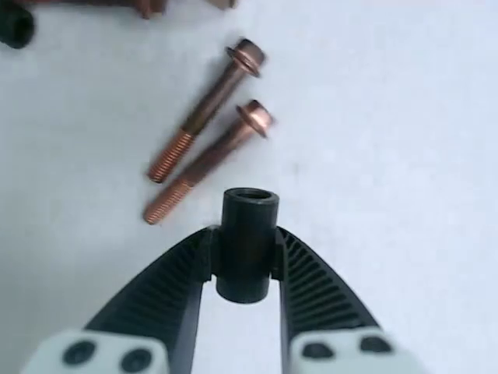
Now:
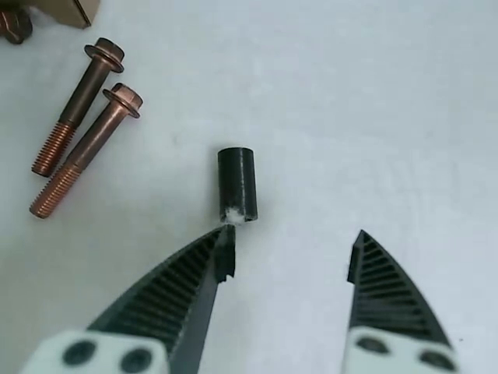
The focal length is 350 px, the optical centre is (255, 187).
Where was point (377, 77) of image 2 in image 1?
out of view
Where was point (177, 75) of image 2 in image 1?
[314, 90]
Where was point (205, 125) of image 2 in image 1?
[332, 159]
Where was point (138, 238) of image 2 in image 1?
hidden
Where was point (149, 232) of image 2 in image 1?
hidden
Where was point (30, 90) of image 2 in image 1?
[150, 73]
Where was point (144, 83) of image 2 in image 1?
[276, 92]
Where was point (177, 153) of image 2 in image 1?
[294, 183]
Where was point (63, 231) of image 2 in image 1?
[167, 238]
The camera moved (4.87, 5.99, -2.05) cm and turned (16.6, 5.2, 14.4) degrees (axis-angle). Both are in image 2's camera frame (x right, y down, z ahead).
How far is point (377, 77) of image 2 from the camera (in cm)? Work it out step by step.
Same point in image 1: out of view, so can't triangulate
Depth by eye: about 19.7 cm
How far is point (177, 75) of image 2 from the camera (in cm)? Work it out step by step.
Same point in image 1: (314, 90)
Lens distortion: small
Without the rotation = (314, 90) rotated by (-16.6, -5.2, -14.4) degrees = (268, 186)
Shift in y = 186 - 75 = 111 px
Pixels from centre = 186 - 187 = -1 px
Depth = (focal length * move down - pixels from centre * move ahead) / shift = (350 * 5.99 - (-1) * (-2.05)) / 111 = (2096.5 - 2.05) / 111 = 2094.45 / 111 = 18.9 cm
